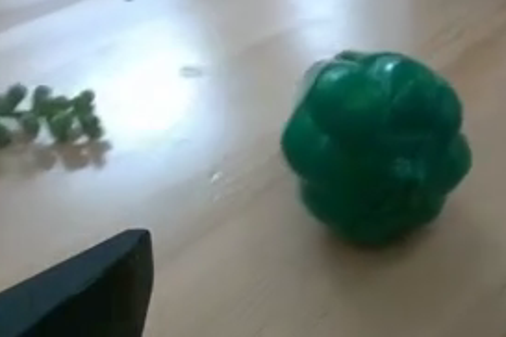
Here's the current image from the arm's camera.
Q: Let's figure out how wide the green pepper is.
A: About 0.043 m.
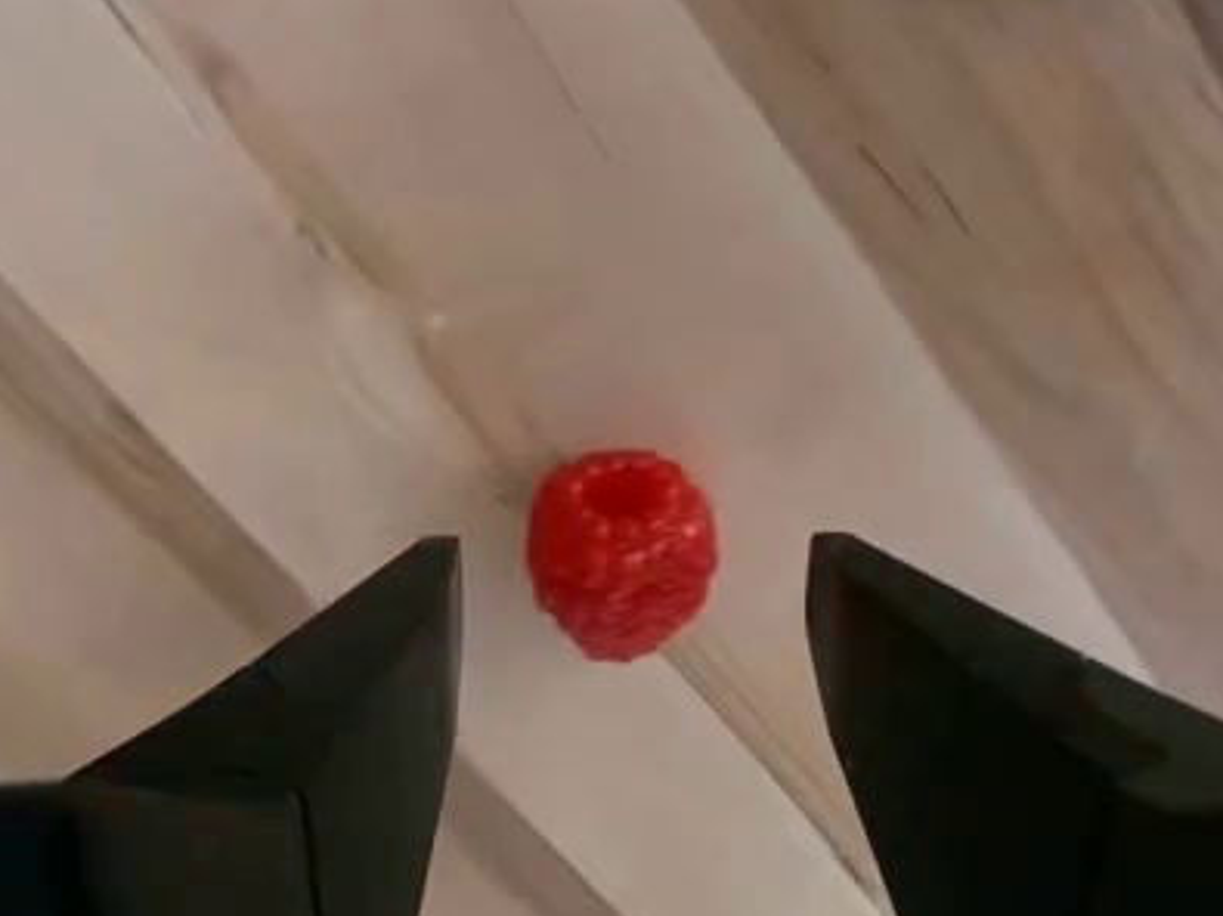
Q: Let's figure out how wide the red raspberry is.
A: About 0.024 m.
